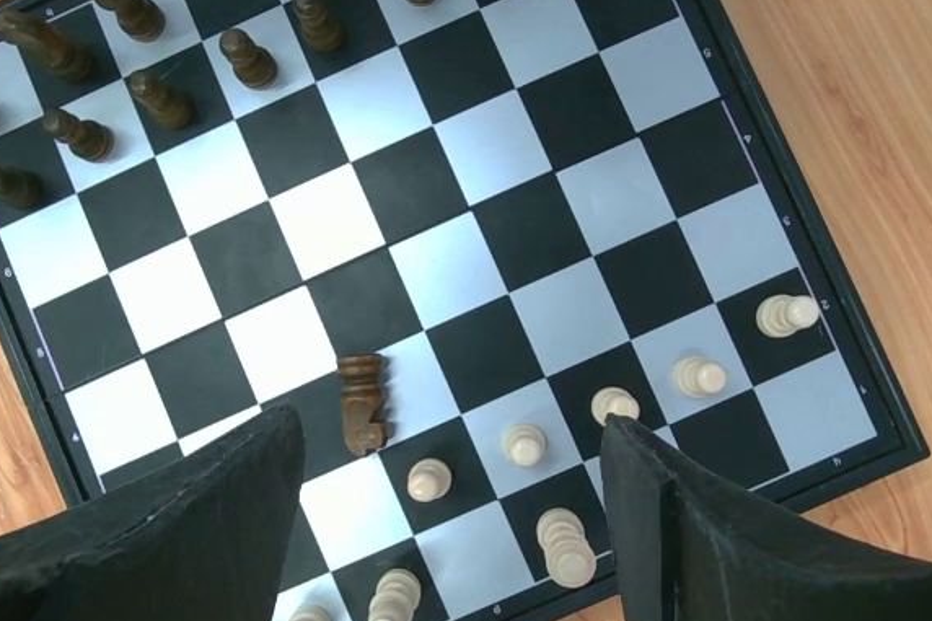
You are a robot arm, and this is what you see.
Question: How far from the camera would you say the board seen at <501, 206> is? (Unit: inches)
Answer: around 10.7 inches

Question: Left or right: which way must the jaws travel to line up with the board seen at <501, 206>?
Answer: right

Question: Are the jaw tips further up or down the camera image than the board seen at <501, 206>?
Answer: down

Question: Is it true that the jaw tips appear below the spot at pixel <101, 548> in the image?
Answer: no

